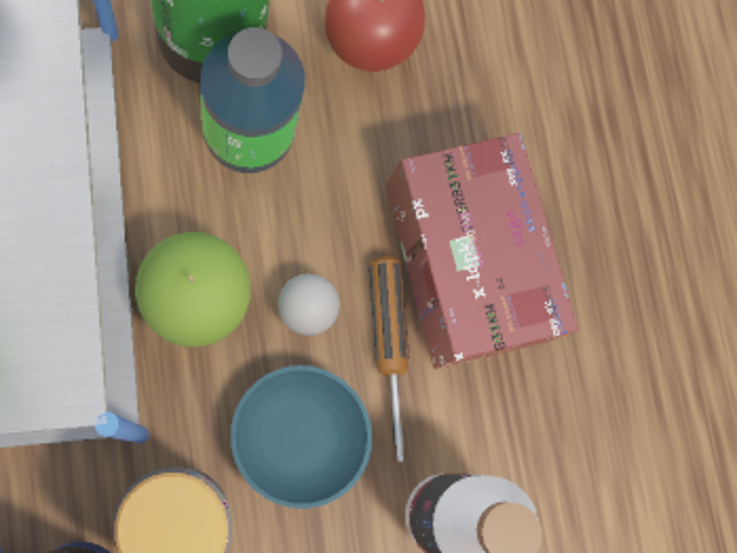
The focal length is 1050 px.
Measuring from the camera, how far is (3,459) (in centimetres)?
65.1

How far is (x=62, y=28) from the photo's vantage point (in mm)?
495

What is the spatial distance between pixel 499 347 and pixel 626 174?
180 mm

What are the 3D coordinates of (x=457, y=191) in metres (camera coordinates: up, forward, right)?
(0.053, 0.654, 0.054)

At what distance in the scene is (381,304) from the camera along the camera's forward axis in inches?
26.91

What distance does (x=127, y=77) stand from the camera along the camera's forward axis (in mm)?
706

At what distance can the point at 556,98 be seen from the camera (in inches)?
29.34

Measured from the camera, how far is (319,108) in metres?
0.72

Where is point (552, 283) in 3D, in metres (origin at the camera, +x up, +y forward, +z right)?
(-0.004, 0.652, 0.110)

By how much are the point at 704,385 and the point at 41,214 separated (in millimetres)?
458

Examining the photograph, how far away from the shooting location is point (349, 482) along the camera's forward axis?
65.3cm

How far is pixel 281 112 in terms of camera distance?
2.011ft
